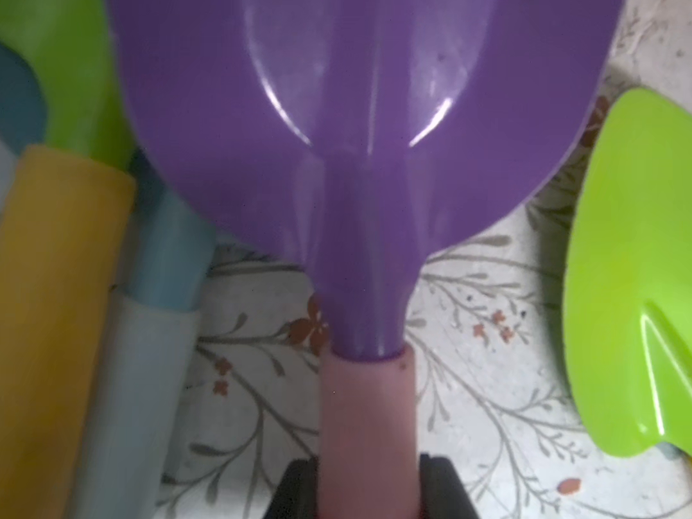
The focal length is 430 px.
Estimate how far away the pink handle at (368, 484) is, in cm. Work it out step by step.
Real size ≈ 1.8 cm
Endpoints: (318, 484), (419, 484)
Size in pixels = 419 − 318 = 101 px
Depth = focal length × real size ÷ size in pixels = 430 × 1.8 ÷ 101 = 7.7 cm
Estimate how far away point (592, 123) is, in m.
0.113
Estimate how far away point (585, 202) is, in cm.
10.1
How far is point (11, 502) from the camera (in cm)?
6.4
